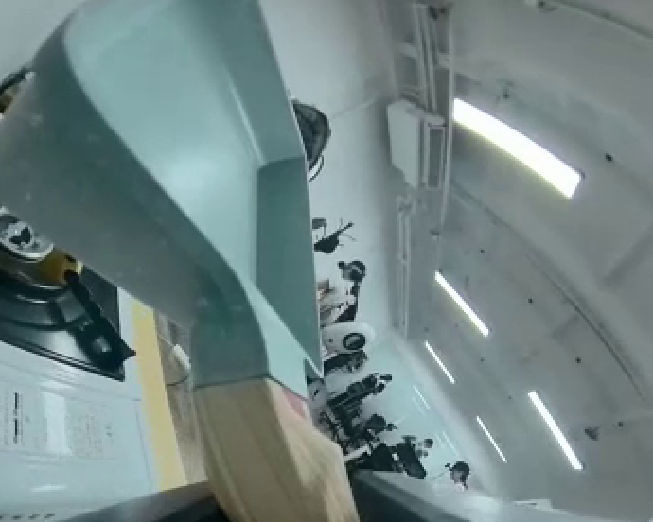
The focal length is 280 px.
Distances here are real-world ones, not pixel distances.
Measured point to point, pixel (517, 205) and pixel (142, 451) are 3.66 meters apart.
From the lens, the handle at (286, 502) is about 0.05 meters away.
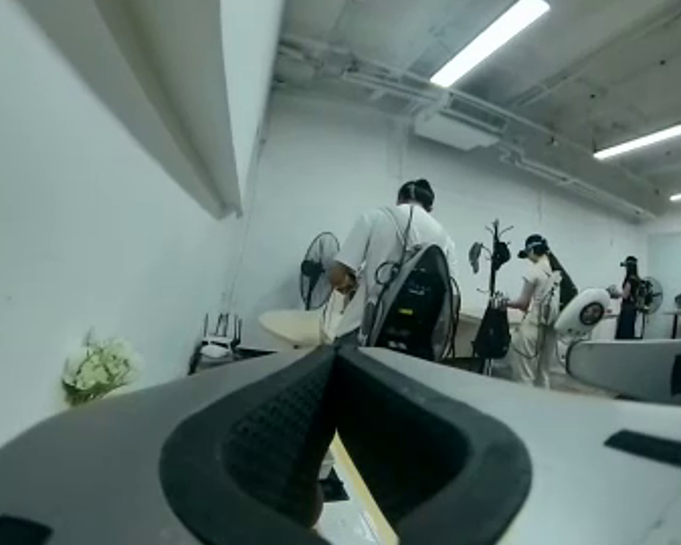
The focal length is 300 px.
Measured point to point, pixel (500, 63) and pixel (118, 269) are 3.64 meters apart.
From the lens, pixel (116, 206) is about 0.49 meters away.
